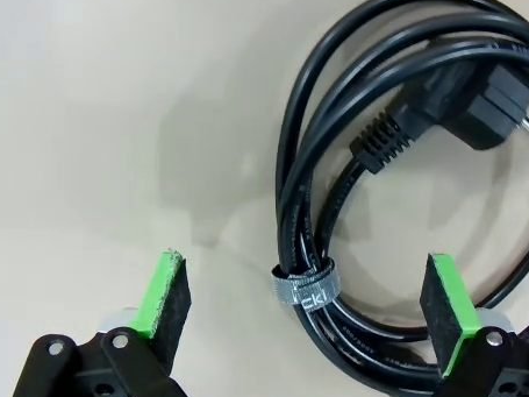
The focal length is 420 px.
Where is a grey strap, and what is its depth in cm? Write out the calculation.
Pixel: (305, 288)
Opposite edges: (277, 297), (339, 278)
Apparent size = √((339 − 277)² + (297 − 278)²) = 65 px
Physical size ≈ 2.4 cm
Distance = focal length × physical size / apparent size = 420 × 2.4 / 65 = 15.5 cm
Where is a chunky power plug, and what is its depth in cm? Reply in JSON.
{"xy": [473, 106], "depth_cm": 12.8}
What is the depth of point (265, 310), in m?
0.17
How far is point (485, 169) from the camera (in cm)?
16.3
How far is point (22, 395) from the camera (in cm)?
6.8
